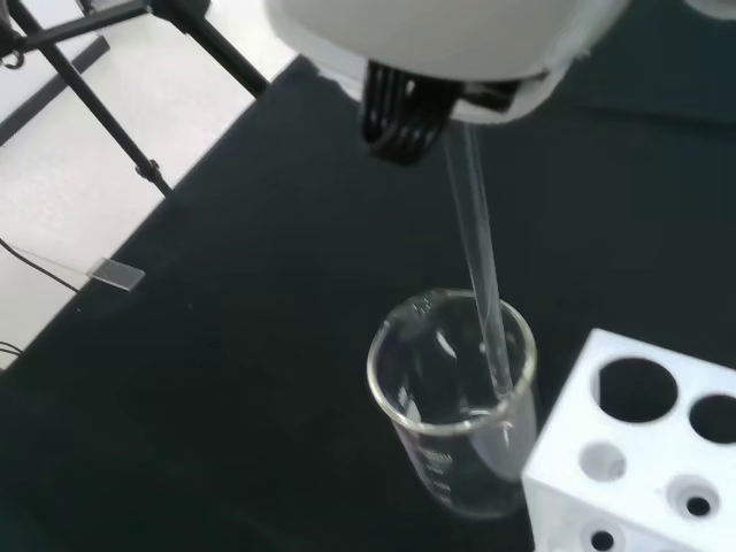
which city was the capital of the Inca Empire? Cusco
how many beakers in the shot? There is one beaker.
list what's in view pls A clear glass beaker, a clear rod, a white block with round holes, part of a white gripper, a dark surface and some black metal legs or poles.
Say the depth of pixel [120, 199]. 73.2 inches.
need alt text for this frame A wrist-camera view of a clear rod reaching into a glass beaker on a dark surface, next to a white holder with holes.
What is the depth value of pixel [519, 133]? 19.9 inches.
